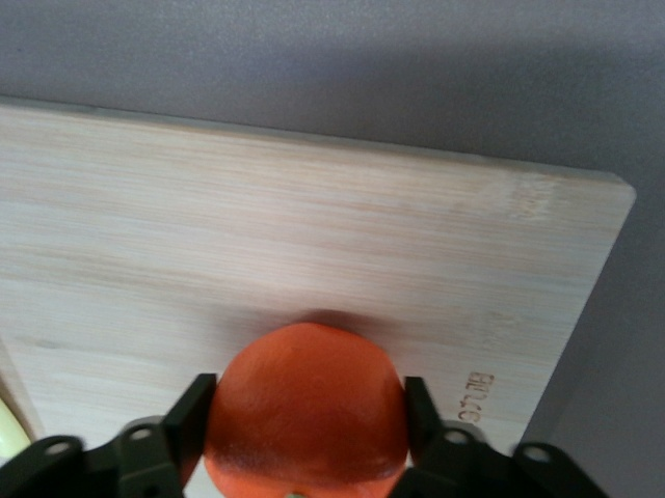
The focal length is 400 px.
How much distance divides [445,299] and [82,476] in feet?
0.41

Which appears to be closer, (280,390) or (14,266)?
(280,390)

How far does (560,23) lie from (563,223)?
62 mm

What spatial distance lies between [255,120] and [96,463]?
0.12 metres

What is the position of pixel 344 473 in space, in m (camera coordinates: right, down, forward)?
(0.003, 0.065, 0.118)

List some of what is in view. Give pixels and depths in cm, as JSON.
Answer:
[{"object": "cutting board", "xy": [313, 239], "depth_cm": 14.7}]

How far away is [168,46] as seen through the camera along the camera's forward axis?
0.13 m

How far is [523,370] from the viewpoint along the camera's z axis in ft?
0.54

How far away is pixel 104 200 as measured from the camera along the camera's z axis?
0.488 ft

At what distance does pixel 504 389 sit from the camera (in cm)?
17.0

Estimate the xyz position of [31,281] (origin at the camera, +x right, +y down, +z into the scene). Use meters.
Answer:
(-0.129, 0.012, 0.170)

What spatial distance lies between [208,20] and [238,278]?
90 mm

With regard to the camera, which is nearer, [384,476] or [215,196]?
[384,476]

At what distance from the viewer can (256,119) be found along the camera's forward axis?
0.466 ft

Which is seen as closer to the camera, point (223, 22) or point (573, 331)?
point (223, 22)

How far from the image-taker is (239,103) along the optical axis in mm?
140

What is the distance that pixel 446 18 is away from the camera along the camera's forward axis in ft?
0.40

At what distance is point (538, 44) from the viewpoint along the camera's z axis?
123mm
